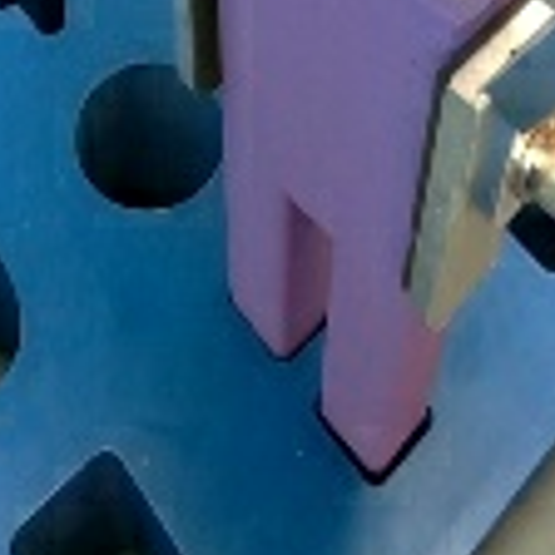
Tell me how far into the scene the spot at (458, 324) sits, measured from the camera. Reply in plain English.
The distance between the lens and the spot at (458, 324) is 8.0 in.
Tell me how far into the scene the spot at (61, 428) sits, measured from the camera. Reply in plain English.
The distance between the lens and the spot at (61, 428) is 7.2 in.
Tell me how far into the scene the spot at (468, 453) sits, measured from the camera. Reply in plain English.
The distance between the lens and the spot at (468, 453) is 7.4 in.
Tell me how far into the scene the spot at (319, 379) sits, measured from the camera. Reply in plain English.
The distance between the lens and the spot at (319, 379) is 7.6 in.
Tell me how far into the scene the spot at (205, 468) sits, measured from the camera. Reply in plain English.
The distance between the lens and the spot at (205, 468) is 7.1 in.
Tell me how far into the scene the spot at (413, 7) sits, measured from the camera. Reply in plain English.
The distance between the lens and the spot at (413, 7) is 4.5 in.
